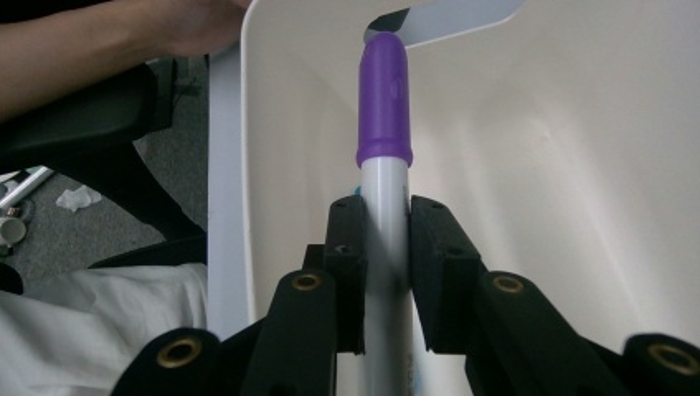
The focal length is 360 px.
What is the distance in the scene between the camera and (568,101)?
0.746 ft

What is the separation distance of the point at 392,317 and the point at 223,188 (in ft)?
0.761

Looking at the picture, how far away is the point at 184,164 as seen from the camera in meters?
1.162

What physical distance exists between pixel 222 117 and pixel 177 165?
0.957 m

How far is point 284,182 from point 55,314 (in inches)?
12.01

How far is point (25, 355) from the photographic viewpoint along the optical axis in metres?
0.280

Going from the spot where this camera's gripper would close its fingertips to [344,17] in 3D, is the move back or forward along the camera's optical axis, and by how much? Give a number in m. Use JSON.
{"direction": "forward", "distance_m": 0.059}

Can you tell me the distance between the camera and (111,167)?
1.261 feet

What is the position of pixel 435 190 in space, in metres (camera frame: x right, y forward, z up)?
(0.059, 0.247, 0.005)

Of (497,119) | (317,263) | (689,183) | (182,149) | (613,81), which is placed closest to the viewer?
(317,263)

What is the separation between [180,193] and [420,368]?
1078 mm

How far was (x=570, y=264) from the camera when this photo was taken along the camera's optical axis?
0.693ft

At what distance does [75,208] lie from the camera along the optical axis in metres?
1.150

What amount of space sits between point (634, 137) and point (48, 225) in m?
1.481

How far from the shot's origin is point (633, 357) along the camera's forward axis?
0.181 feet

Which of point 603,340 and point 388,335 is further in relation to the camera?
point 603,340

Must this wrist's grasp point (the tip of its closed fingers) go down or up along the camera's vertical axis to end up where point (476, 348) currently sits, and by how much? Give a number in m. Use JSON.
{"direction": "down", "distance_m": 0.024}

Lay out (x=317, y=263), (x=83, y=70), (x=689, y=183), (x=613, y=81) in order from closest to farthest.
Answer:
(x=317, y=263) < (x=689, y=183) < (x=613, y=81) < (x=83, y=70)

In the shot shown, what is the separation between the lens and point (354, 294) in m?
0.077

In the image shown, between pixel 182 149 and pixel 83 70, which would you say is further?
pixel 182 149

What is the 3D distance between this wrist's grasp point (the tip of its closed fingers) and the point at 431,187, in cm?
14.5

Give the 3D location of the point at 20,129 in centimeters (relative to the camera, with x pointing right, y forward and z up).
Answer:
(-28.1, 30.4, 5.8)

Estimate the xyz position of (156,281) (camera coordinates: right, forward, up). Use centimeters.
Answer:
(-19.9, 36.7, -8.6)

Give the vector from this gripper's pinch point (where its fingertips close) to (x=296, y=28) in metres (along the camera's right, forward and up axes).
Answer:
(-0.034, 0.054, 0.085)

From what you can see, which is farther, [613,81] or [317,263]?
[613,81]

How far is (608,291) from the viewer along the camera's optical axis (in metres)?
0.203

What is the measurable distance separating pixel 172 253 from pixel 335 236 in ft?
1.543
